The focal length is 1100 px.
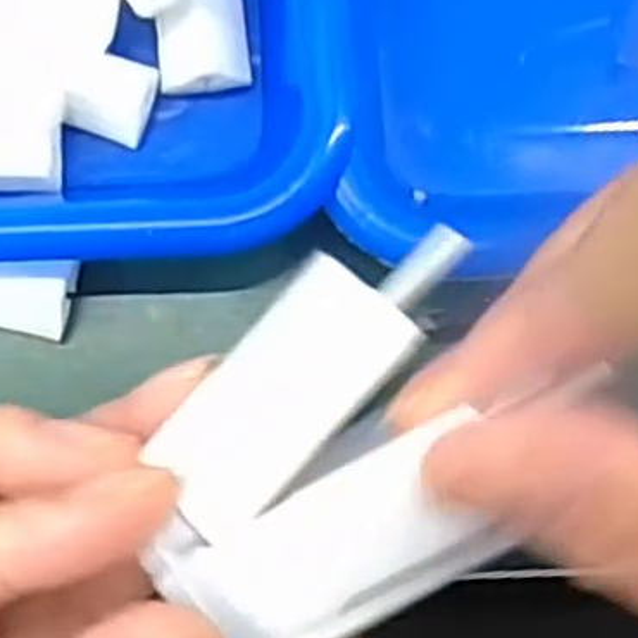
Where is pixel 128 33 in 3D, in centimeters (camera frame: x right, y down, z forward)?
(-4.3, -6.4, 24.7)

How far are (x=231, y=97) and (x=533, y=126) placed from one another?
70 millimetres

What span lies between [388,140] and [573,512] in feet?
0.43

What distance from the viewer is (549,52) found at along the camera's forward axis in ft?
0.86

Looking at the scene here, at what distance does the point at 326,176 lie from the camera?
0.753ft

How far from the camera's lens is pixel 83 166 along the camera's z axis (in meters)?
0.25

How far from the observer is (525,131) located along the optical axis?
10.19 inches

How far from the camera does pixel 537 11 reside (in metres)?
0.26

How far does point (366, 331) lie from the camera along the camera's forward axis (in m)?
0.17

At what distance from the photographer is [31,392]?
252mm

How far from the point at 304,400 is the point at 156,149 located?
10.3 cm

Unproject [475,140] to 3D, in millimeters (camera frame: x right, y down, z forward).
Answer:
(35, -41, 258)

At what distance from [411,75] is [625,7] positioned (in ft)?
0.16

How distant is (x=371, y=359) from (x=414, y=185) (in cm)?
9.4

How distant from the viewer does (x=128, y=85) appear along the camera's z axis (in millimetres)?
241

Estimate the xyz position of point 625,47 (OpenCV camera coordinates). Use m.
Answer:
(0.069, -0.061, 0.258)

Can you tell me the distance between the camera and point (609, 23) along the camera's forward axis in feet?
0.85
